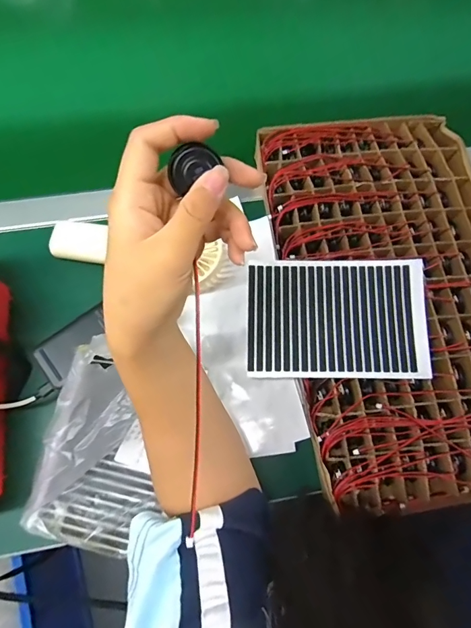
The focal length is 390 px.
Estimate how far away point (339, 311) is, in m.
0.40
